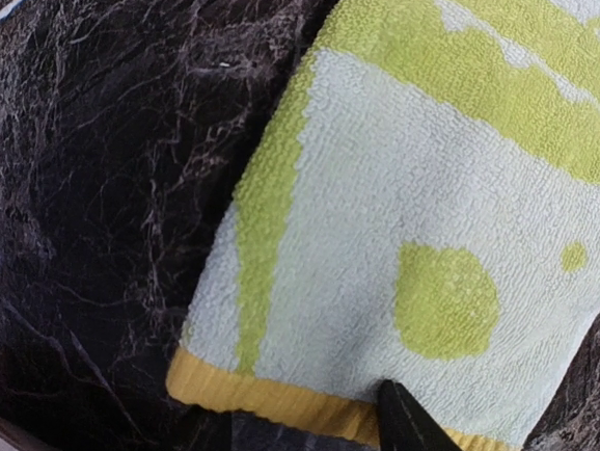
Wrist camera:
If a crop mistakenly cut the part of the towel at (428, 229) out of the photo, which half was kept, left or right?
left
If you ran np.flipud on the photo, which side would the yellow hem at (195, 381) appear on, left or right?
left
